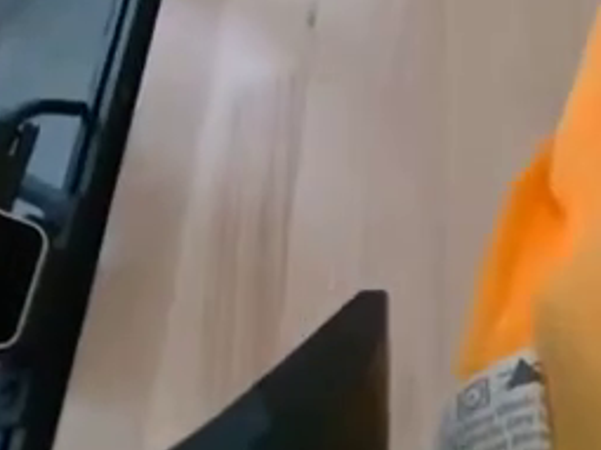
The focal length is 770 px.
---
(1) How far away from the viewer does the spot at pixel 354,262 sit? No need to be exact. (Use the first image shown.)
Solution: 18 cm
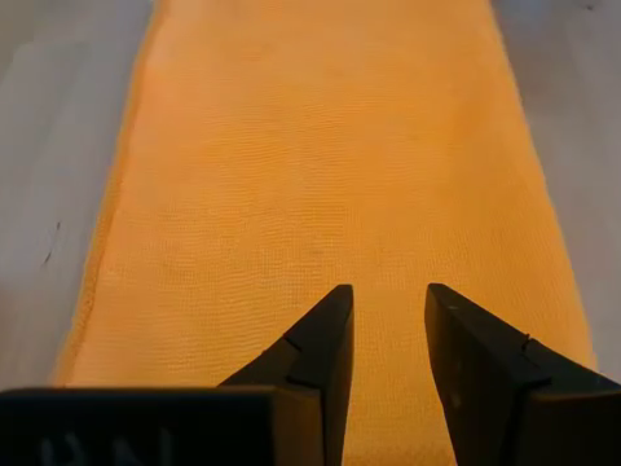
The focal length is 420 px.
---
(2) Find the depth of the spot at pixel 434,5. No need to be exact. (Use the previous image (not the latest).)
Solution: 20 cm
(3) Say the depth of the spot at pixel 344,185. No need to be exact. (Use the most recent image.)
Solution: 19 cm
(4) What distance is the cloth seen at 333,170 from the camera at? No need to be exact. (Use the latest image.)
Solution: 19 cm
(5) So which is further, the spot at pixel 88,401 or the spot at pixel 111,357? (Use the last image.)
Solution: the spot at pixel 111,357
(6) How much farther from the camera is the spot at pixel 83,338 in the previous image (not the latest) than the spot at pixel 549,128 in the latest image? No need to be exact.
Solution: 7 cm
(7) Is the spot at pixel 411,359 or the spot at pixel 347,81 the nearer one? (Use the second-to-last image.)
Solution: the spot at pixel 411,359
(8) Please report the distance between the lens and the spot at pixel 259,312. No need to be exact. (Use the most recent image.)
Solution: 16 cm
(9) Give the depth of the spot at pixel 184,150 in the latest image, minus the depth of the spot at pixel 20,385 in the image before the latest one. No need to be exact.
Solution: -5 cm
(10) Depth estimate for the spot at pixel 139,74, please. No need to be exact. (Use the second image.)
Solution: 24 cm
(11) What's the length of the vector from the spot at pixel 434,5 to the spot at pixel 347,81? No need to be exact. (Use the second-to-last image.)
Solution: 3 cm
